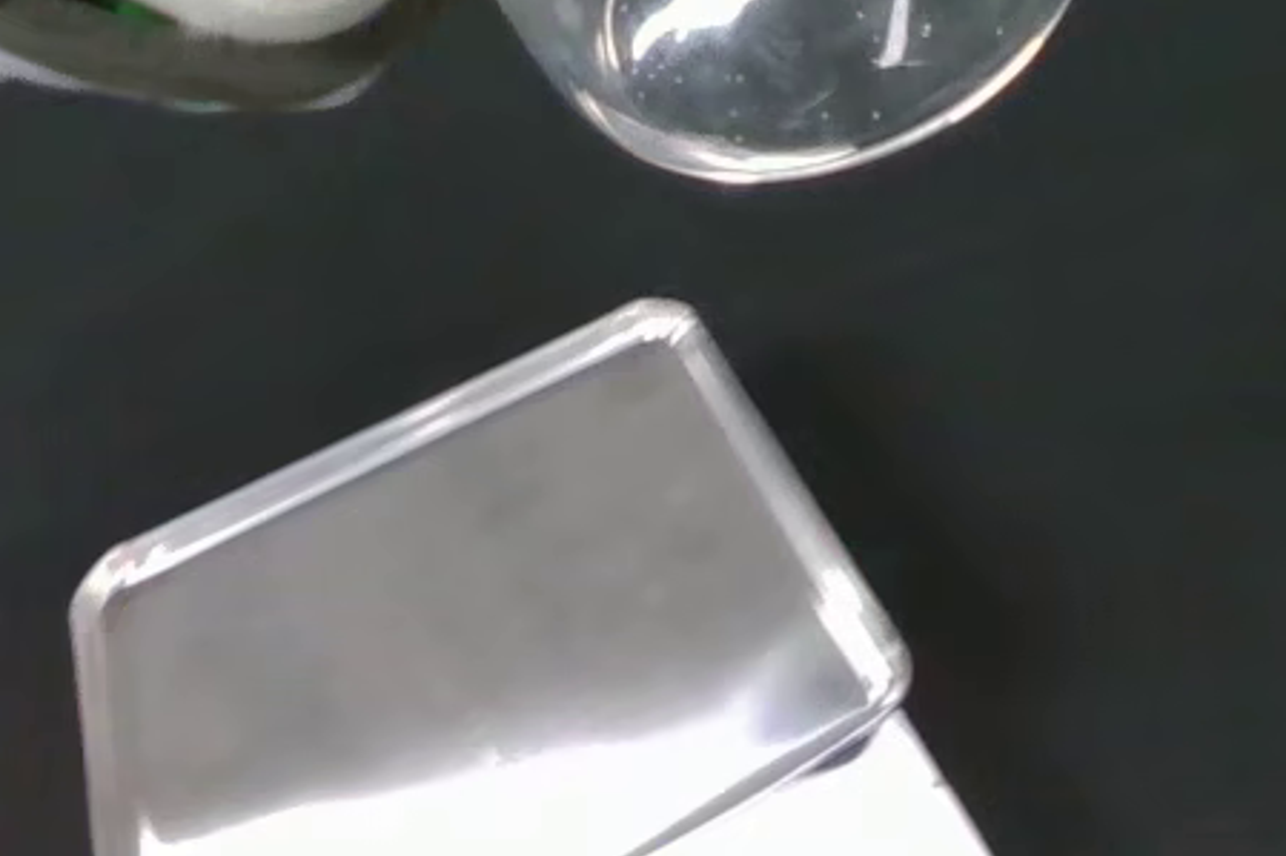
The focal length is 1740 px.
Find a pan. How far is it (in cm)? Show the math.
Pixel: (479, 636)
Edge pixels: (95, 846), (812, 501)
Apparent size = √((812 - 95)² + (846 - 501)²) = 796 px
Physical size ≈ 18.7 cm
Depth = focal length × physical size / apparent size = 1740 × 18.7 / 796 = 40.9 cm
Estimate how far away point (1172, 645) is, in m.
0.38
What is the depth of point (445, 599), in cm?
43.7
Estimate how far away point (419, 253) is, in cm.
59.7
